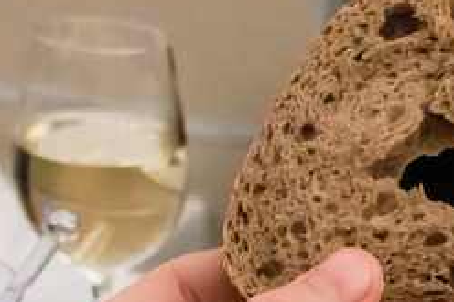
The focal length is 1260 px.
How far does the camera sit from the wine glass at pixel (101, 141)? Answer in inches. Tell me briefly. About 19.9 inches.
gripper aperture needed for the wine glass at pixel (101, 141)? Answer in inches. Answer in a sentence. I'd put it at 2.6 inches.
